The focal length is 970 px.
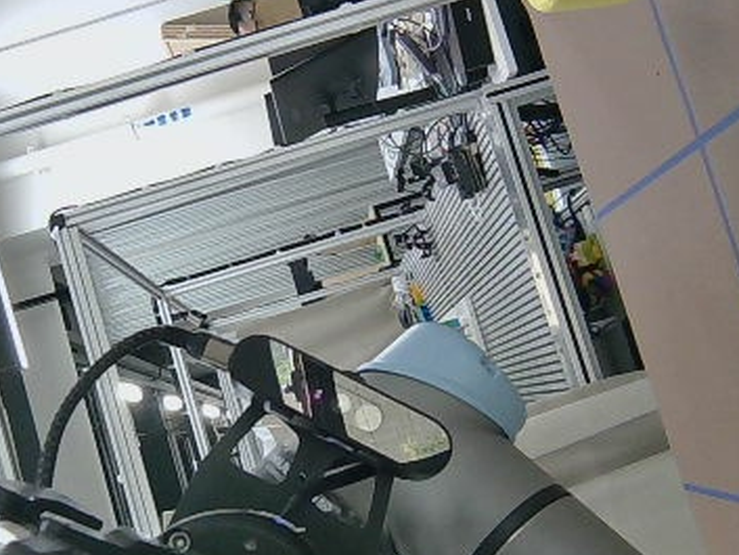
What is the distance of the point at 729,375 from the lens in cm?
113.4

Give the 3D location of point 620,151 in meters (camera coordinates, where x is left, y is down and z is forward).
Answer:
(-0.317, -0.158, 1.267)

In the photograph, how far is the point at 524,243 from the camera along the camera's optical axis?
208.5cm

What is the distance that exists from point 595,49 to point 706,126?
281mm

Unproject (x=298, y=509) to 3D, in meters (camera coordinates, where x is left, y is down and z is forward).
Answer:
(0.027, 0.087, 0.356)

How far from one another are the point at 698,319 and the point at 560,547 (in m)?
0.845

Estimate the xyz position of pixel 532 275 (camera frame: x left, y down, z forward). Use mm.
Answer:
(-349, -3, 2116)

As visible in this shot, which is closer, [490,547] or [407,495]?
[490,547]

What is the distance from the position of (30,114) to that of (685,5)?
3.034 feet

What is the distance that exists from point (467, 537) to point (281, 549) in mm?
106

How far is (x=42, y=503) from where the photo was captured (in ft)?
1.037

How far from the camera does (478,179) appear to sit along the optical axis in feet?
7.468

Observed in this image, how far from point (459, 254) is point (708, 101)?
1833 millimetres

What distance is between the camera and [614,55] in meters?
1.200

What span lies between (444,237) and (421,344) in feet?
8.177

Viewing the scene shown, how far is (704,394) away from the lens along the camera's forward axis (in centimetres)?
122.2

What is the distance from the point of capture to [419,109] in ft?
6.900

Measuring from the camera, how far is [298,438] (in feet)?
1.217

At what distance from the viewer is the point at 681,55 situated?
1.026 metres
